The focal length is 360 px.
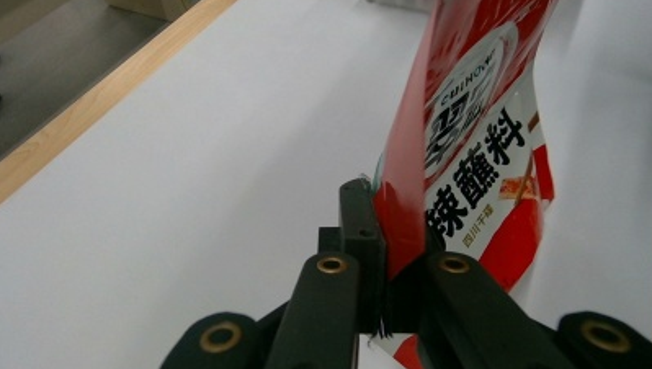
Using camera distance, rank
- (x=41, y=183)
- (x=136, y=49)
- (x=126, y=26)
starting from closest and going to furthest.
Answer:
(x=41, y=183) → (x=136, y=49) → (x=126, y=26)

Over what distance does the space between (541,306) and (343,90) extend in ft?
0.815

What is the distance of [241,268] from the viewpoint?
0.264 meters

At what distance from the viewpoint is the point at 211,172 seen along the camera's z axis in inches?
12.56

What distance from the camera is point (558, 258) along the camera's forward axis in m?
0.234

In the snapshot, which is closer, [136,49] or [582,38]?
[582,38]

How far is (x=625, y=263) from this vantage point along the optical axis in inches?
8.92

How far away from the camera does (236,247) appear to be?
27.4cm

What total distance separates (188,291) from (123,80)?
1.043 ft

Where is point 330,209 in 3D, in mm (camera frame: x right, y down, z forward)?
(4, 20, 281)

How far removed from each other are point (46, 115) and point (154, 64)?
49.74 inches

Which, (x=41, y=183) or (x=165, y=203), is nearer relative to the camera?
(x=165, y=203)

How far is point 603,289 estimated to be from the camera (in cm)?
22.0

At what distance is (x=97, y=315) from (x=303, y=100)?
0.249 m

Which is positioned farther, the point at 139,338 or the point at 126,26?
the point at 126,26

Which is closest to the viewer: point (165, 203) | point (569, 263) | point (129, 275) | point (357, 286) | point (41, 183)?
point (357, 286)

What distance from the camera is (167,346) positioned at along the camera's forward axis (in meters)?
0.239

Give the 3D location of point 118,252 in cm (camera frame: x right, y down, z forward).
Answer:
(-16.6, 5.4, 28.6)

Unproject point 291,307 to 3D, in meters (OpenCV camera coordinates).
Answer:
(-0.006, 0.022, 0.062)

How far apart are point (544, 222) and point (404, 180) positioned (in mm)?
215

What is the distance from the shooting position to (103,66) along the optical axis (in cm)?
151.3

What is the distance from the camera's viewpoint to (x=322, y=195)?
290 millimetres

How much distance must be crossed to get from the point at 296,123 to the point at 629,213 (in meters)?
0.273
